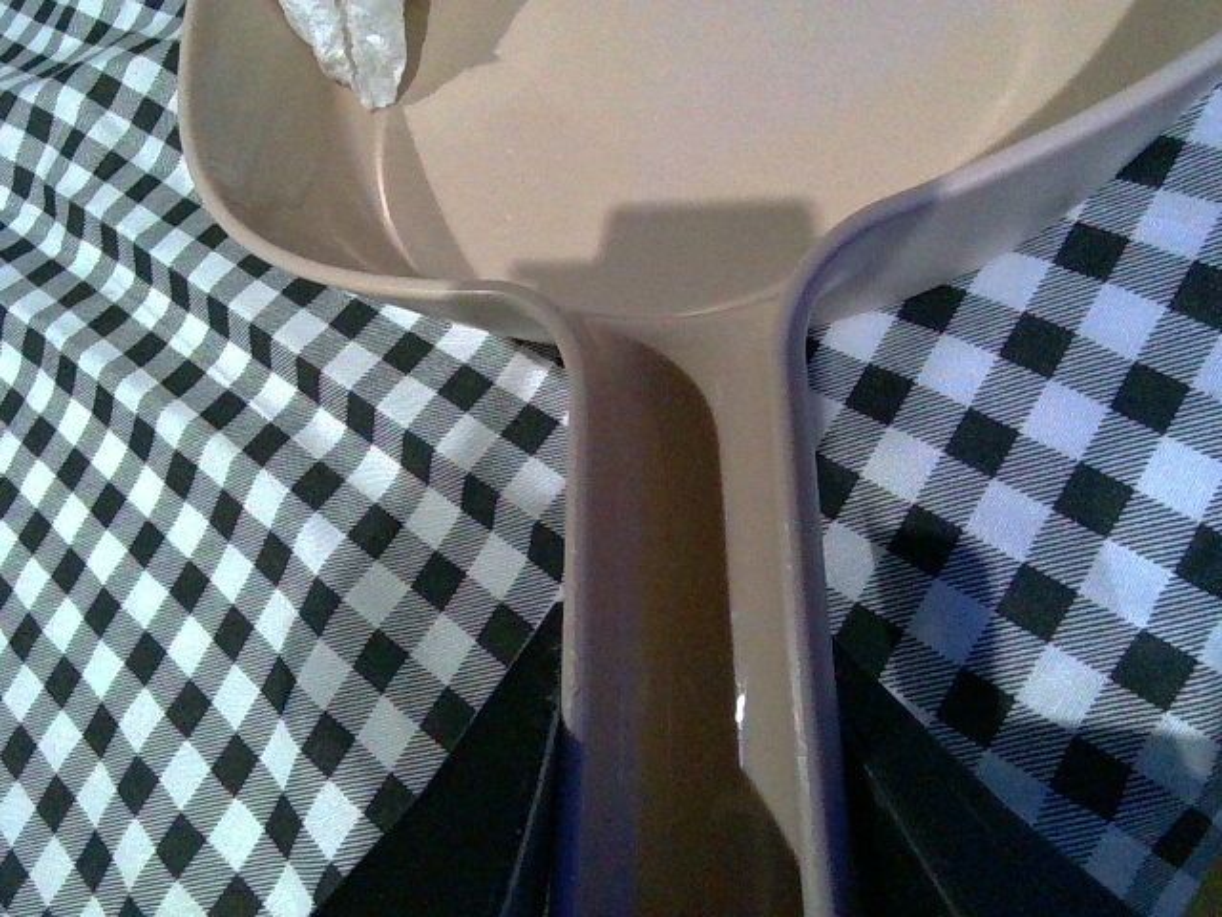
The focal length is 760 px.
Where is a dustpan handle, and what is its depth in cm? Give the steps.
Location: (701, 807)
Endpoints: (568, 609), (823, 609)
Size in the image = 823 - 568 = 255 px
Physical size ≈ 2.7 cm
Distance = focal length × physical size / size in the image = 760 × 2.7 / 255 = 8.0 cm
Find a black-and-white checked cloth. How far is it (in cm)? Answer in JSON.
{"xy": [281, 488], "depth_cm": 18.8}
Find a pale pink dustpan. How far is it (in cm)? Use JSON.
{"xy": [642, 186], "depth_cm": 17.2}
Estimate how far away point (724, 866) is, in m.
0.080
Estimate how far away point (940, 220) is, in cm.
9.7
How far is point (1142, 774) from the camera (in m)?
0.122
